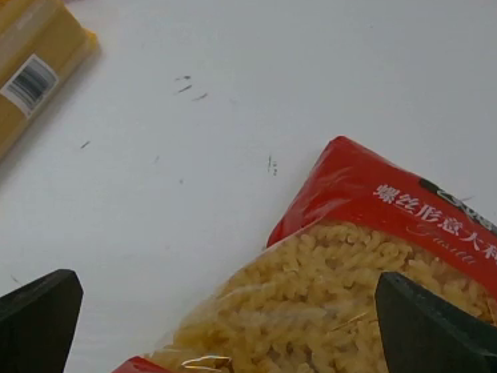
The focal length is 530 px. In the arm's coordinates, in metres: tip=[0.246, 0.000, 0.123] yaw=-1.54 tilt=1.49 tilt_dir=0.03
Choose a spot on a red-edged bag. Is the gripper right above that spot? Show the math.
Red-edged bag: at (308, 333)
Going straight down, the gripper lands at: (225, 362)
Gap right in the picture ≈ 0.032 m
Gap up in the picture ≈ 0.010 m
Picture right, in the arm's axes = (cos(yaw), sin(yaw)) = (cos(-1.54), sin(-1.54)) = (0.031, -1.000)
Picture up, in the arm's axes = (-sin(yaw), cos(yaw)) = (1.000, 0.031)
Move = gap right × picture right + gap up × picture up = 0.032 × (0.031, -1.000) + 0.010 × (1.000, 0.031) = (0.011, -0.032) m
New position = tip + move = (0.246, 0.000) + (0.011, -0.032) = (0.257, -0.032) m
Length of the move = √(0.011² + (-0.032)²) = 0.034 m
Lined up (within 0.02 m)? 0.034 ≥ 0.02, so no
